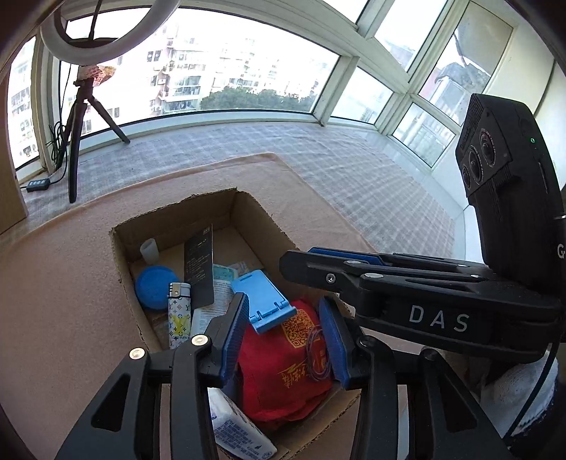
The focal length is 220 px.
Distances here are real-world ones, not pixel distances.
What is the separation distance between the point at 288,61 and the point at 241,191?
555 millimetres

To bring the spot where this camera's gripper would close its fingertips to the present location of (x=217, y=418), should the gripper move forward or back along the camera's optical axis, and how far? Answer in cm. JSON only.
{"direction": "back", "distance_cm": 4.1}

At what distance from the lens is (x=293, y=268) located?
12.5cm

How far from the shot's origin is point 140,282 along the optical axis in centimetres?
18.3

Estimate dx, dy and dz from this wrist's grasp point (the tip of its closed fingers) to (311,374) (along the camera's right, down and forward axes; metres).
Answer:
(0.023, 0.079, 0.030)

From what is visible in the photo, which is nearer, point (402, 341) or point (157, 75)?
point (402, 341)

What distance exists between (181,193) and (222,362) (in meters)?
0.30

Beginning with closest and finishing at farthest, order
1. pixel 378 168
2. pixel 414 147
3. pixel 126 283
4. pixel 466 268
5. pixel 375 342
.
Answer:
pixel 375 342
pixel 466 268
pixel 126 283
pixel 378 168
pixel 414 147

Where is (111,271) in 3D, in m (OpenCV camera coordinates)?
(-0.204, 0.036, 0.196)

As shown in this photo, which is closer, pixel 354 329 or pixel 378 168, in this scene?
pixel 354 329

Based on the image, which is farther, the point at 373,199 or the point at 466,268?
the point at 373,199

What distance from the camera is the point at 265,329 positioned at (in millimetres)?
162

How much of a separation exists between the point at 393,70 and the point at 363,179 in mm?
739

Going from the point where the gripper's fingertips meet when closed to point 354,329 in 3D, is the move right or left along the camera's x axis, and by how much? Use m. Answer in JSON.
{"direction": "right", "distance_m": 0.029}

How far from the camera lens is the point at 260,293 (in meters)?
0.19

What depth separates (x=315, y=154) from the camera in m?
0.57

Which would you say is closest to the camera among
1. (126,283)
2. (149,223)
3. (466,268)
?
(466,268)

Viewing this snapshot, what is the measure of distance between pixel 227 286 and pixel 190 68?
19.91 inches

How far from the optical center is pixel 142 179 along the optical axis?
297mm

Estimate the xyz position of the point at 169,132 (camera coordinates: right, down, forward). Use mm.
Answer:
(-268, -254, 410)

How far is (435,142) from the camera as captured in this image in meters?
1.05

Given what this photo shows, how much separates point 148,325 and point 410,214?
2.177 feet

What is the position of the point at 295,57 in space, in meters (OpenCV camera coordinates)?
(0.037, -0.576, 0.501)

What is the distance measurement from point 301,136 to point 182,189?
1.450 ft

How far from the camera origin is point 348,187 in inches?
19.91

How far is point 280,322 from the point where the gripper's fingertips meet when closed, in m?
0.05

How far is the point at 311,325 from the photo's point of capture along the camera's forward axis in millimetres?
189
